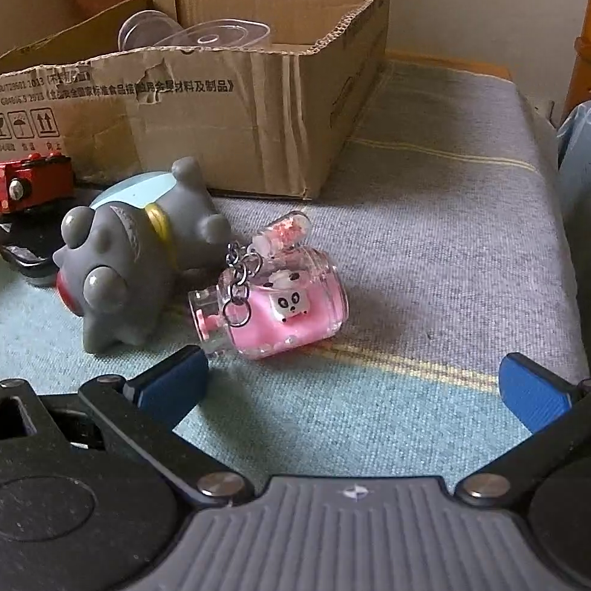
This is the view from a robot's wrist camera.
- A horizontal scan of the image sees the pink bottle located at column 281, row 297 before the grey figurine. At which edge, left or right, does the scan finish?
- left
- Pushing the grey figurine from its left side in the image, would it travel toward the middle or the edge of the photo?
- the middle
